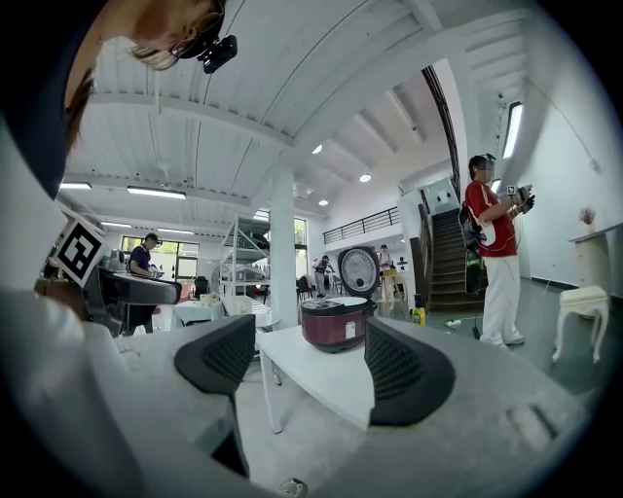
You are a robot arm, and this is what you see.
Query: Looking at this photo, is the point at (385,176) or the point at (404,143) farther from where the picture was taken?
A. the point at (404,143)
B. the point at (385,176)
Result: B
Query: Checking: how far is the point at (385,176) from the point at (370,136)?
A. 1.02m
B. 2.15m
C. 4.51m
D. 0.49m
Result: B
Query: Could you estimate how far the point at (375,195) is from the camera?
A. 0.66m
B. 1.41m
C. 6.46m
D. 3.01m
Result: C
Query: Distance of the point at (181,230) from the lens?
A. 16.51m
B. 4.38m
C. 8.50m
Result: B
